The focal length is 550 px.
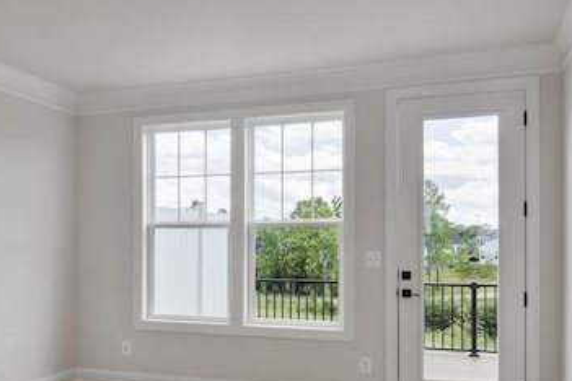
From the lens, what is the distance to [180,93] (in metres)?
4.82

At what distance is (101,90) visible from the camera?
16.3 ft

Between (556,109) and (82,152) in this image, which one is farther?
(82,152)

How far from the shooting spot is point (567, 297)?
144 inches

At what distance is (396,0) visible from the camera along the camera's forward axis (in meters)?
3.22

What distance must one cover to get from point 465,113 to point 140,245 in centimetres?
289

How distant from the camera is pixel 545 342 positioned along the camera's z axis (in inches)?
152

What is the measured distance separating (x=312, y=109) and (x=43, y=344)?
3003 millimetres

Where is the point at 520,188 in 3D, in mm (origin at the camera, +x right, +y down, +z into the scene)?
(1669, -6, 4027)

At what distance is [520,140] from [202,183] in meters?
2.55

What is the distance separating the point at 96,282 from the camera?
4.93m

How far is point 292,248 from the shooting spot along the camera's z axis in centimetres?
455

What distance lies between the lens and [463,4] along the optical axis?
3.28m

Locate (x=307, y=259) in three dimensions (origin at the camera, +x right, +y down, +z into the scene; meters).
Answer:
(0.17, 0.58, 4.51)

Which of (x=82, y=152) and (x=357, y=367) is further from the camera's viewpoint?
(x=82, y=152)

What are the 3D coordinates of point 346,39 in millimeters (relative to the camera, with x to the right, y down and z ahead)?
(394, -987, 3800)

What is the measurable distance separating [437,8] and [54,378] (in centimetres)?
416

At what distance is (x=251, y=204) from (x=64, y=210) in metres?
1.72

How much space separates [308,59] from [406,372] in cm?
244

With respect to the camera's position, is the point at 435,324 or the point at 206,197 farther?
the point at 206,197

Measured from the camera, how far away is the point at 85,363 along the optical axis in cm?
489
